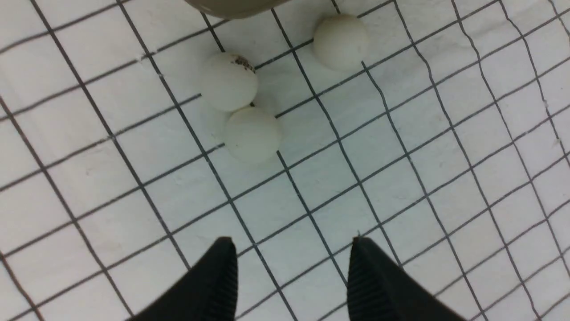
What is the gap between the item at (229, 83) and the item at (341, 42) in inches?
2.0

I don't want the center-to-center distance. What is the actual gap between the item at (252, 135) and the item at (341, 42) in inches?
2.2

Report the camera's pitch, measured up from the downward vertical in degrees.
14

